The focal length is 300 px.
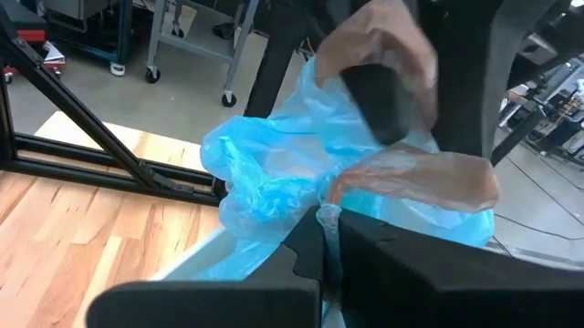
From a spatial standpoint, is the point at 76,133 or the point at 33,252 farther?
the point at 76,133

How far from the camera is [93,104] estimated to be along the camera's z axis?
69.97 inches

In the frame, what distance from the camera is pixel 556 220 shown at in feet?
11.133

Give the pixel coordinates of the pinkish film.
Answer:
(411, 178)

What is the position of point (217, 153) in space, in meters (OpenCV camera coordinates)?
(-0.037, -0.006, 0.144)

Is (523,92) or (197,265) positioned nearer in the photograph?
(197,265)

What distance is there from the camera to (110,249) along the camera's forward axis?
43.6 centimetres

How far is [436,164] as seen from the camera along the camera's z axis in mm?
99

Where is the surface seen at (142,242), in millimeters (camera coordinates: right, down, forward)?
(-238, 122, 464)

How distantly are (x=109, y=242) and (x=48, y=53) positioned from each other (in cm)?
197.5

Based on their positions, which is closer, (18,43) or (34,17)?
(18,43)

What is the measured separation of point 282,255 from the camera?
0.227 feet

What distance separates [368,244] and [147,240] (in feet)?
1.596

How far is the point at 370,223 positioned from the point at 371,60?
5.4 centimetres

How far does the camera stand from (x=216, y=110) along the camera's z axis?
2266 mm

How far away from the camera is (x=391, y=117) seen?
9.8cm

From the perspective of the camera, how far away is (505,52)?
4.18 inches
